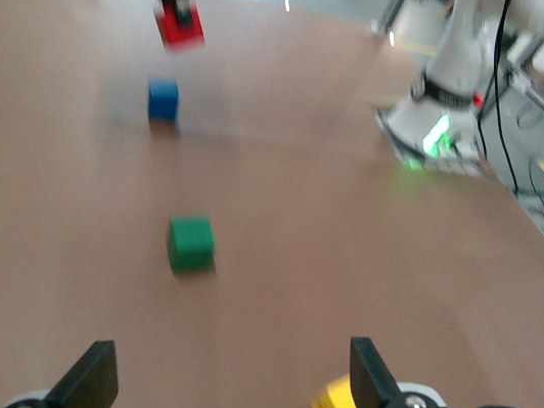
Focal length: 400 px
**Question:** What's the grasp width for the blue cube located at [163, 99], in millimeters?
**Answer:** Something like 49 millimeters.

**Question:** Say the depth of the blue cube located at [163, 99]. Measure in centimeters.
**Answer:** Depth: 66.5 centimeters.

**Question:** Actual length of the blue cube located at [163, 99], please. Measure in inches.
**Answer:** Probably 2.8 inches.

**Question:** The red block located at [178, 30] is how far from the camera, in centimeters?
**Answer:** It's roughly 55.2 centimeters from the lens.

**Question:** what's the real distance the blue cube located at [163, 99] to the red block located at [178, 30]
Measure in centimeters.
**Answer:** Approximately 14.2 centimeters.

